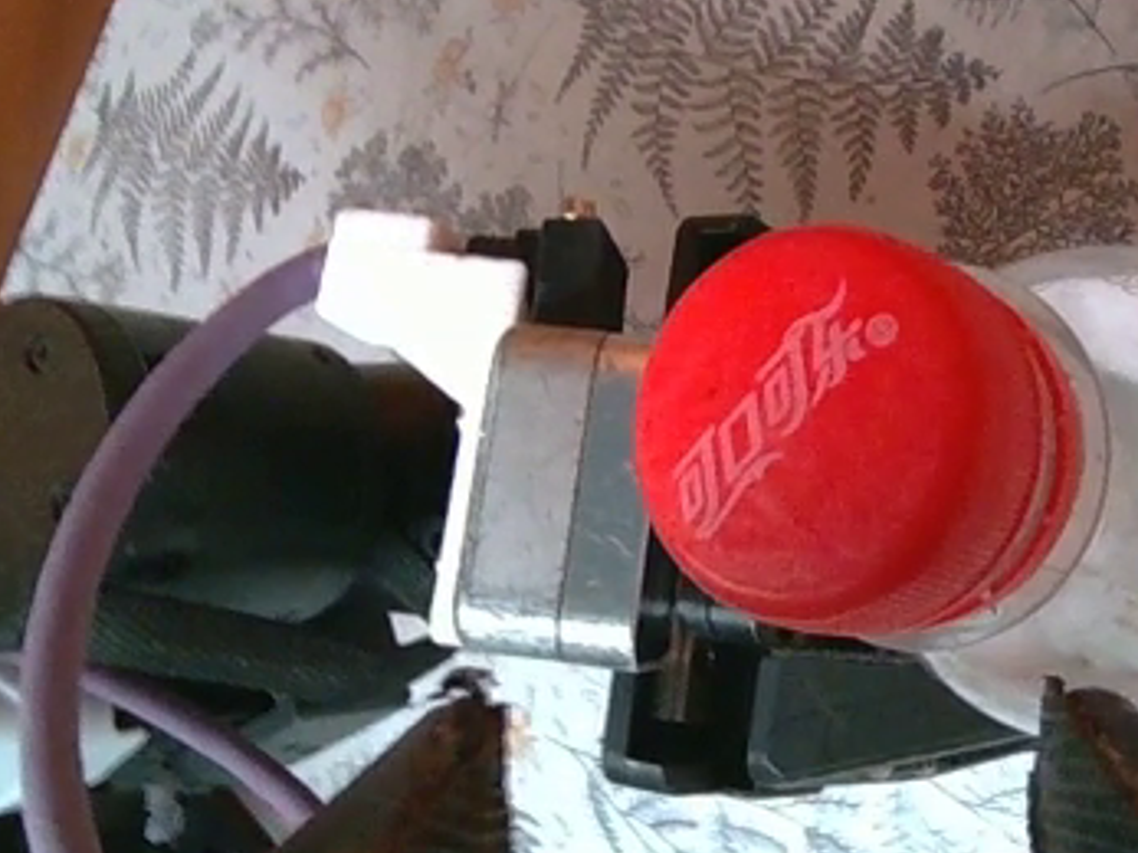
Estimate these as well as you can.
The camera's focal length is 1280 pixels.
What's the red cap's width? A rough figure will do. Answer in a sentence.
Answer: The breadth of the red cap is about 4 cm.
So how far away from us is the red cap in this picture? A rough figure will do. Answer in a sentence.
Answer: In this image, the depth of the red cap is roughly 9 cm.
